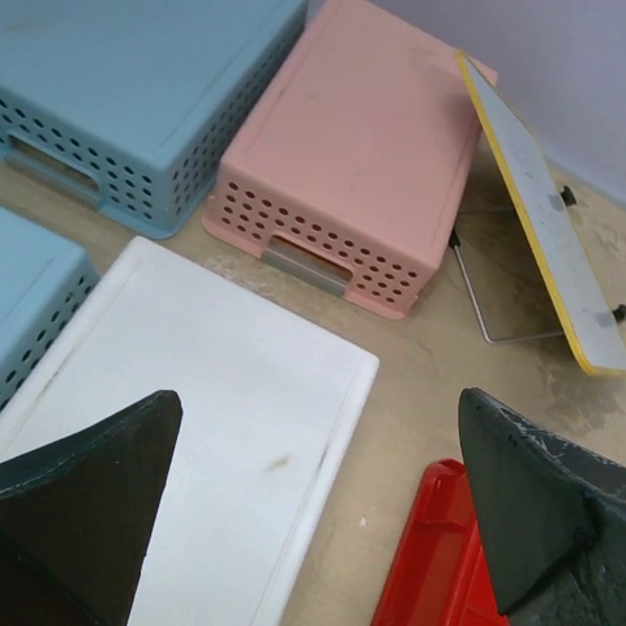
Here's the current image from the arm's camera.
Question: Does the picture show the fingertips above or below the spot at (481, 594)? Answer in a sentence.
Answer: The fingertips appear above the spot at (481, 594) in the picture.

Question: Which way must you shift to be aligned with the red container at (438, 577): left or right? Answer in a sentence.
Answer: The side of the gripper that the red container at (438, 577) is on is the right.

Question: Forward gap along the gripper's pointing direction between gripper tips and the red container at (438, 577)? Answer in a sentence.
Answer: The fingertips would draw even with the red container at (438, 577) after a forward move of 1.8 centimeters.

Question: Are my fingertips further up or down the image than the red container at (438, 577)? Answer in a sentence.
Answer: In the image, the fingertips appear further up.

